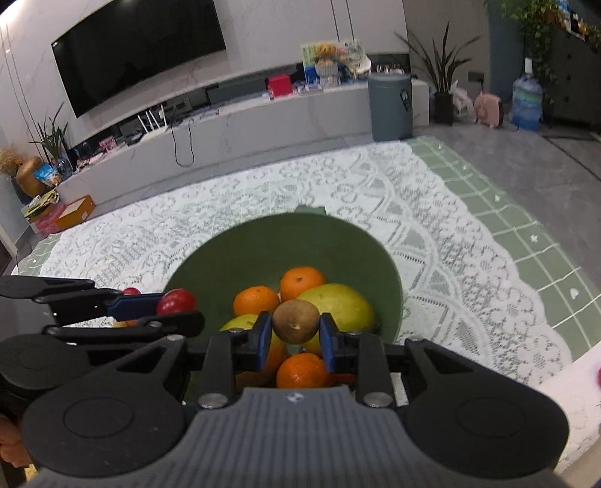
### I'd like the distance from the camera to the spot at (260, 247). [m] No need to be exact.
About 0.29 meters.

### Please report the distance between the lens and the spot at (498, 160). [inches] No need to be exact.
About 47 inches.

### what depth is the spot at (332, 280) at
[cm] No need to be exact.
About 28 centimeters.

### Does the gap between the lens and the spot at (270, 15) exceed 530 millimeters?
Yes.

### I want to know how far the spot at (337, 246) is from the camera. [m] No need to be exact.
About 0.26 meters.

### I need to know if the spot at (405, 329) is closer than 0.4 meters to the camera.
Yes.

